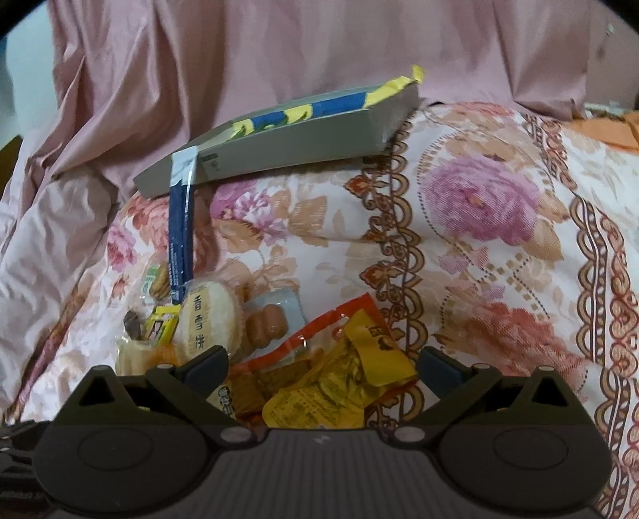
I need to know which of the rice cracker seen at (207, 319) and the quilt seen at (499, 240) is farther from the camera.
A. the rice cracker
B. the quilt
A. the rice cracker

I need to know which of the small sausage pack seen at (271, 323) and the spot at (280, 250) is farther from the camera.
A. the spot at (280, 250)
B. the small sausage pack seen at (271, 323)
A. the spot at (280, 250)

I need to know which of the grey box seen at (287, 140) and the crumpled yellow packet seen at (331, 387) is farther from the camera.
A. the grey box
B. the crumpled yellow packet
A. the grey box

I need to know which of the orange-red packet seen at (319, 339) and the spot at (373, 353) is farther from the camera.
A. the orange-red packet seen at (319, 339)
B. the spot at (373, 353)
A. the orange-red packet seen at (319, 339)

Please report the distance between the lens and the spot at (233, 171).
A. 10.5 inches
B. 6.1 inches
A. 10.5 inches

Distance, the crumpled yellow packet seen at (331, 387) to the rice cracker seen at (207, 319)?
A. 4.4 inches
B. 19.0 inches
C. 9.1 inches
A. 4.4 inches

